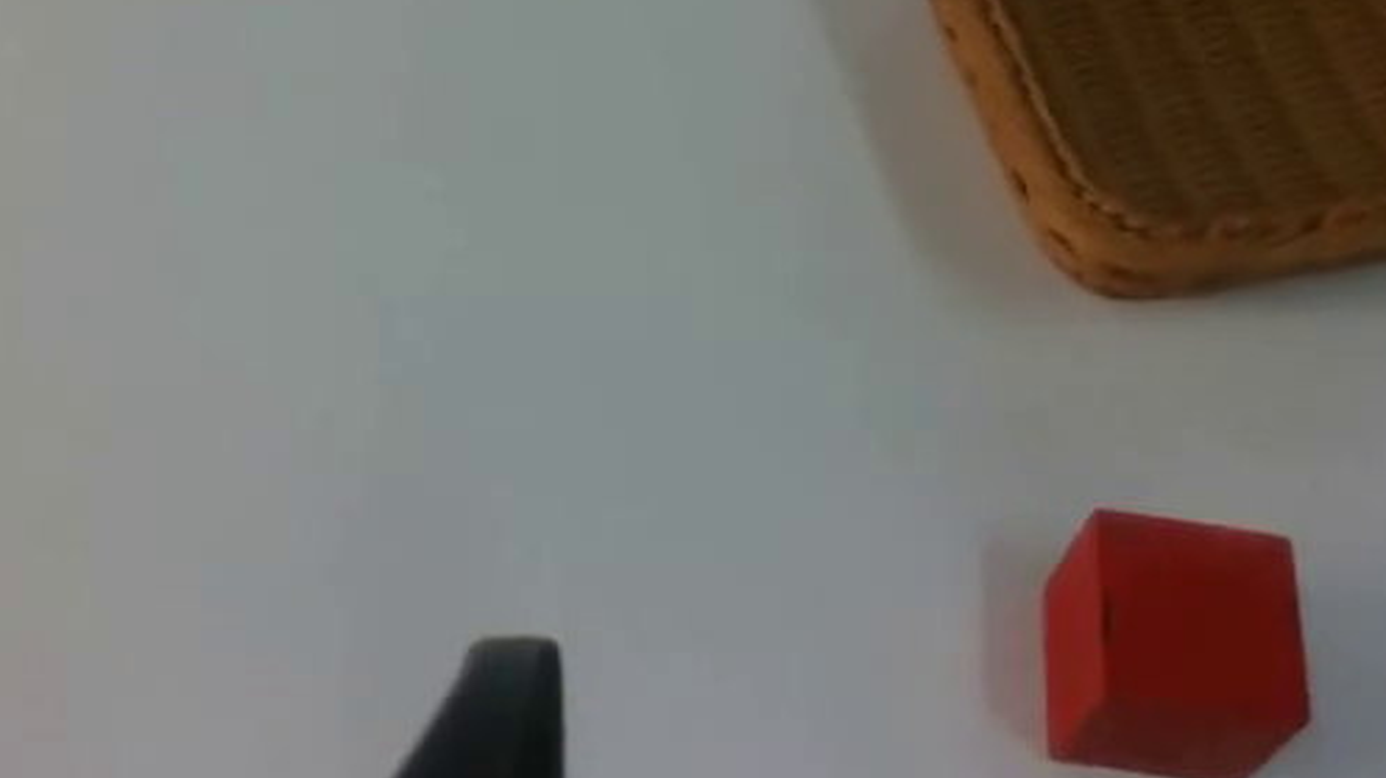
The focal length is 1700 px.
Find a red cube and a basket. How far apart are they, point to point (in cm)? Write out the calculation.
Red cube: pixel (1175, 648), depth ≈ 40.7 cm
Basket: pixel (966, 46), depth ≈ 51.3 cm
Offset across the image ≈ 16.0 cm
Depth offset = 51.3 − 40.7 = 10.6 cm
Total distance = √(offset across the image² + depth offset²) = √(16.0² + 10.6²) = 19.2 cm
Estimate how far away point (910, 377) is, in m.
0.500
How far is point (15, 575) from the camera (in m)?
0.446
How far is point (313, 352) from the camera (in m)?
0.490
